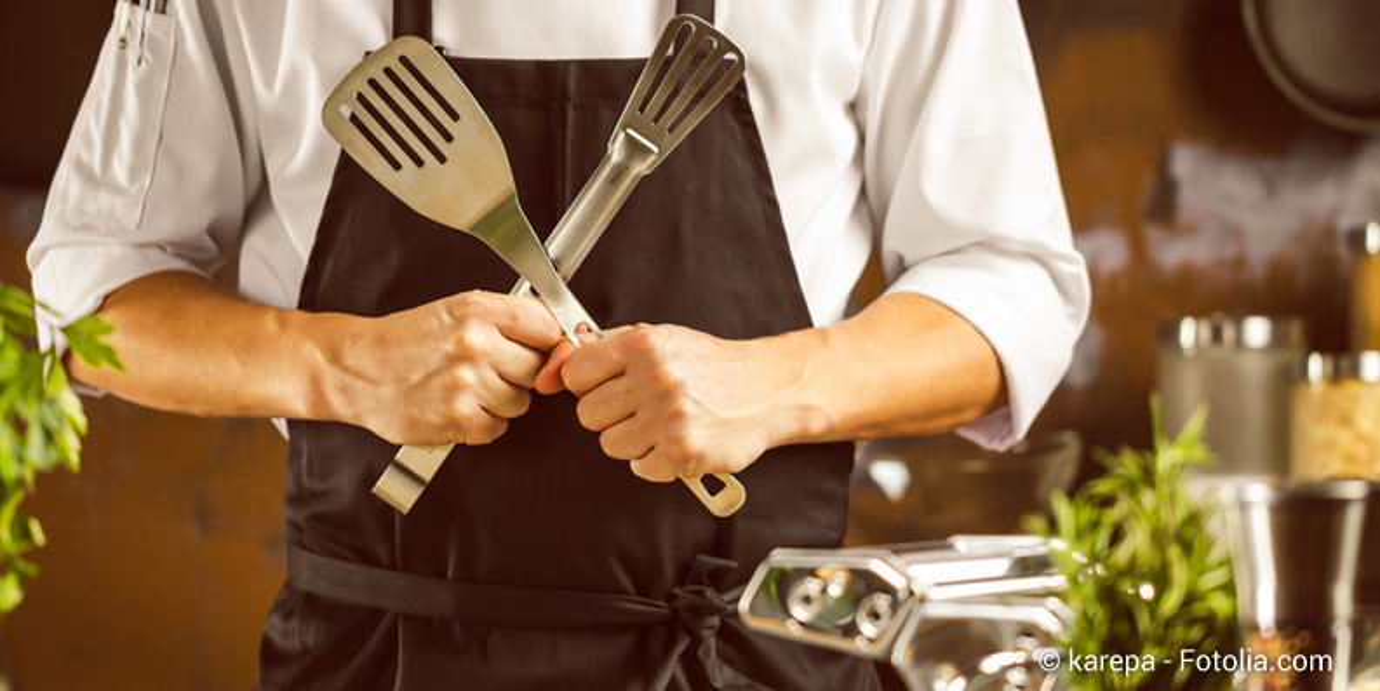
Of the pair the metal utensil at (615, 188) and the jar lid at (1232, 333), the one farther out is the jar lid.
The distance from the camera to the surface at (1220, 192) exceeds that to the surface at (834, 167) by 2.8 feet.
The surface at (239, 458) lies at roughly 6.0 feet from the camera.
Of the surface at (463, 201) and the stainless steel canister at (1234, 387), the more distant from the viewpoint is the stainless steel canister at (1234, 387).
